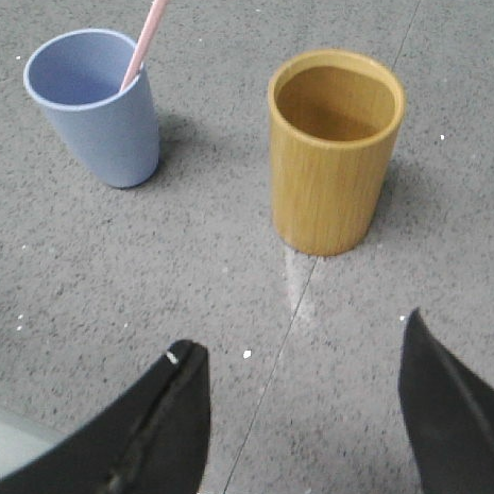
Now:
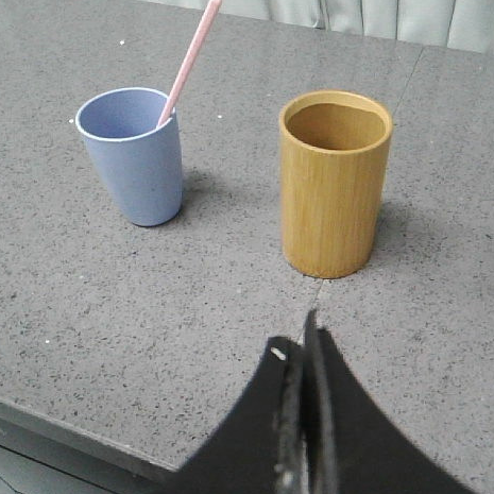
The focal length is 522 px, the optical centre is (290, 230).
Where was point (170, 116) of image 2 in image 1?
[138, 73]
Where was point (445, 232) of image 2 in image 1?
[453, 199]
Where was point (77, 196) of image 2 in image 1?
[41, 146]
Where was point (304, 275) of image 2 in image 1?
[296, 252]
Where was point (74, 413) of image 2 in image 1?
[54, 411]
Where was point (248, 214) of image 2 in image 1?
[234, 173]
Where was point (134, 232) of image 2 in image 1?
[107, 194]
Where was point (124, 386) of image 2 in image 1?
[105, 380]
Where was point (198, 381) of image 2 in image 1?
hidden
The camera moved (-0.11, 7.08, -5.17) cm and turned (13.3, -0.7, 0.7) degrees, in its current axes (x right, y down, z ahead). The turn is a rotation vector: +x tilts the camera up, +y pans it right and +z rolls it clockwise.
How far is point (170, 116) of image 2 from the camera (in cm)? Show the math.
Same point in image 1: (138, 73)
Lens distortion: small
Corrected for the turn = (138, 73) rotated by (-13.3, 0.7, -0.7) degrees = (150, 201)
Disparity in y = 201 - 116 = 85 px
Pixels from centre = 201 - 230 = -29 px
Depth = (focal length * move down - pixels from centre * move ahead) / disparity = (522 * 7.08 - (-29) * (-5.17)) / 85 = (3695.76 - 149.93) / 85 = 3545.83 / 85 = 41.7 cm
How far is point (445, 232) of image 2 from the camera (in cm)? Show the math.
Same point in image 1: (453, 199)
Lens distortion: small
Corrected for the turn = (453, 199) rotated by (-13.3, 0.7, -0.7) degrees = (463, 319)
Disparity in y = 319 - 232 = 87 px
Pixels from centre = 319 - 230 = 89 px
Depth = (focal length * move down - pixels from centre * move ahead) / disparity = (522 * 7.08 - 89 * (-5.17)) / 87 = (3695.76 - (-460.13)) / 87 = 4155.89 / 87 = 47.8 cm
